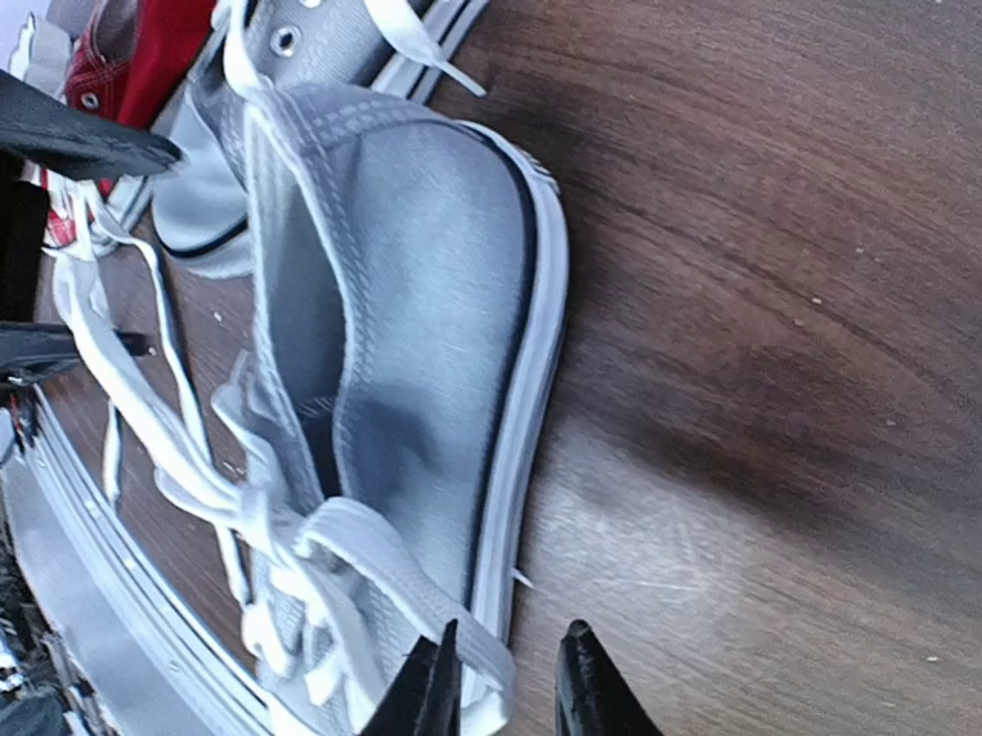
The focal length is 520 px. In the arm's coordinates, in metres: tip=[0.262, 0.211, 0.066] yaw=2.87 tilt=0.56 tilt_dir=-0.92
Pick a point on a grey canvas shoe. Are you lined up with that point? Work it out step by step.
Grey canvas shoe: at (301, 42)
Where the gripper would land: (594, 539)
Gap right in the picture ≈ -0.063 m
Gap up in the picture ≈ 0.141 m
Picture right, in the arm's axes = (cos(yaw), sin(yaw)) = (cos(2.87), sin(2.87)) = (-0.963, 0.268)
Picture up, in the arm's axes = (-sin(yaw), cos(yaw)) = (-0.268, -0.963)
Move = gap right * picture right + gap up * picture up = -0.063 * (-0.963, 0.268) + 0.141 * (-0.268, -0.963) = (0.023, -0.153) m
New position = tip + move = (0.262, 0.211) + (0.023, -0.153) = (0.285, 0.058) m
Length of the move = sqrt(0.023^2 + (-0.153)^2) = 0.155 m
Lined up (within 0.02 m)? 0.155 >= 0.02, so no
